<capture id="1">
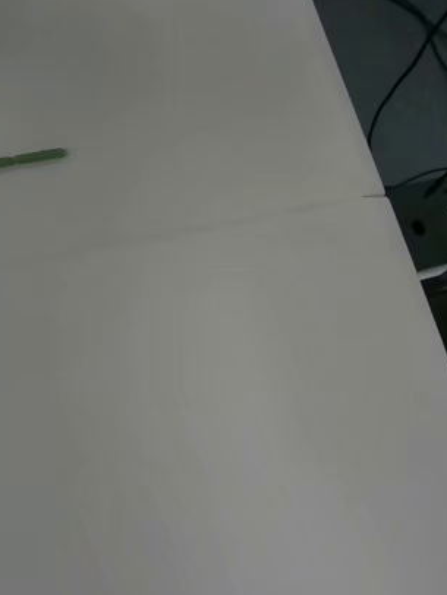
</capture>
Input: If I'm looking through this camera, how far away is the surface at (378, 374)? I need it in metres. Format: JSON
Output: {"answer_m": 0.329}
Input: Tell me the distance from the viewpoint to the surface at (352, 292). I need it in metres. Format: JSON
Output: {"answer_m": 0.345}
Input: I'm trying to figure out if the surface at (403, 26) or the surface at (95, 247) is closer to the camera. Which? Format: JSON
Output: {"answer": "surface at (95, 247)"}
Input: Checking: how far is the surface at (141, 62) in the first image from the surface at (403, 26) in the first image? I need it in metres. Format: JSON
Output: {"answer_m": 1.210}
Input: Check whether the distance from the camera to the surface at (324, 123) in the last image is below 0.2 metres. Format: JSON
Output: {"answer": false}
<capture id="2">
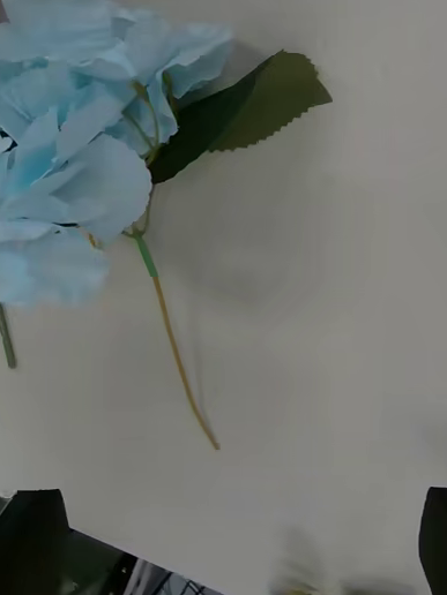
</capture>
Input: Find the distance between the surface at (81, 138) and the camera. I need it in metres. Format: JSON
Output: {"answer_m": 0.169}
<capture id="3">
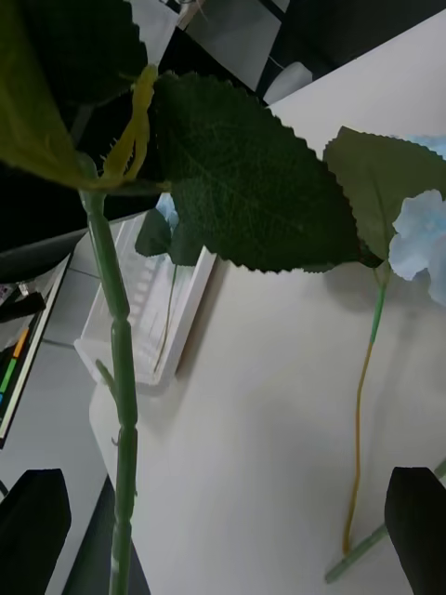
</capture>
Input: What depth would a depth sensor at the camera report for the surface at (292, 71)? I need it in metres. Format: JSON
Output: {"answer_m": 2.003}
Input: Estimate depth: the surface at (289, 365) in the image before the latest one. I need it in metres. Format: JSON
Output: {"answer_m": 0.280}
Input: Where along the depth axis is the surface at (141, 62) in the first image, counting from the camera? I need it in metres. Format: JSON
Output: {"answer_m": 0.391}
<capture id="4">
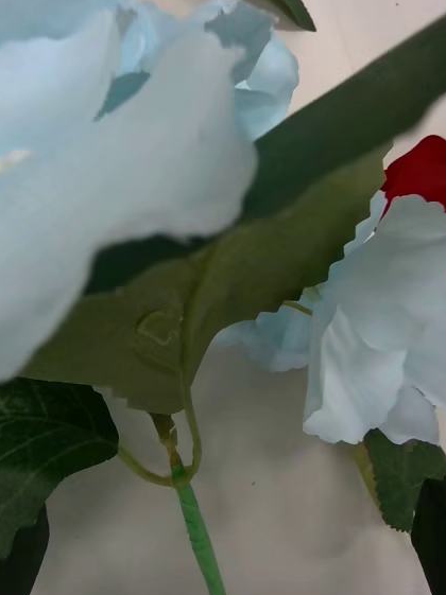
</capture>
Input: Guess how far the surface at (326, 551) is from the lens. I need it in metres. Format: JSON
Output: {"answer_m": 0.157}
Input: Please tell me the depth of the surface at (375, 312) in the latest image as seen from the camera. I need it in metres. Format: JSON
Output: {"answer_m": 0.089}
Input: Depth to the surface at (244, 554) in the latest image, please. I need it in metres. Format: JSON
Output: {"answer_m": 0.143}
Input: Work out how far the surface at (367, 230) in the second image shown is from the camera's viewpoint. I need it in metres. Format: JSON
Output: {"answer_m": 0.227}
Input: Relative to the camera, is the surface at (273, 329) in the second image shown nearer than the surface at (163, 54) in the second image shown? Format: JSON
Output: {"answer": false}
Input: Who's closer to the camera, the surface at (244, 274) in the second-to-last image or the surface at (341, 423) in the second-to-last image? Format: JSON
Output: {"answer": "surface at (341, 423) in the second-to-last image"}
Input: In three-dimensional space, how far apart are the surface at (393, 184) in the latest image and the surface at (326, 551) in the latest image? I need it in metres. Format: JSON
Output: {"answer_m": 0.136}
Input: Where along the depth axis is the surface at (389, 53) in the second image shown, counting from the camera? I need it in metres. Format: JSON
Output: {"answer_m": 0.192}
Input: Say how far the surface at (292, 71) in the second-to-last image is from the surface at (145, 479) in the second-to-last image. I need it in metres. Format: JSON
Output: {"answer_m": 2.173}
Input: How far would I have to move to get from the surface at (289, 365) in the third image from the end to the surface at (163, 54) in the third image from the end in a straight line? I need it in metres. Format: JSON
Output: {"answer_m": 0.184}
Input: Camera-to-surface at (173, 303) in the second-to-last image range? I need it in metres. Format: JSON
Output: {"answer_m": 0.666}
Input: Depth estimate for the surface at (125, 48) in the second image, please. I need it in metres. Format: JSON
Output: {"answer_m": 0.176}
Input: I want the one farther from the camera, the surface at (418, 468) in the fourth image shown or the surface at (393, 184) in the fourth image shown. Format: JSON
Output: {"answer": "surface at (418, 468) in the fourth image shown"}
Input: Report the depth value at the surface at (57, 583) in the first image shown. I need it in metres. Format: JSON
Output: {"answer_m": 0.283}
